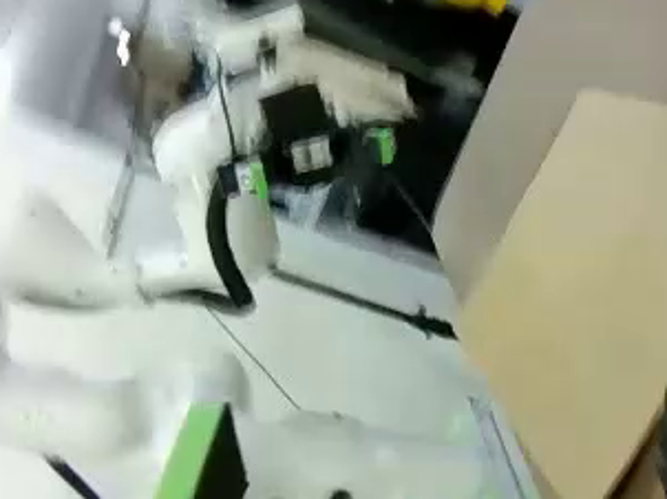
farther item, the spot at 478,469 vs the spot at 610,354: The spot at 478,469.
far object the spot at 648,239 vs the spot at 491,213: The spot at 491,213.
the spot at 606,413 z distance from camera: 349 mm.
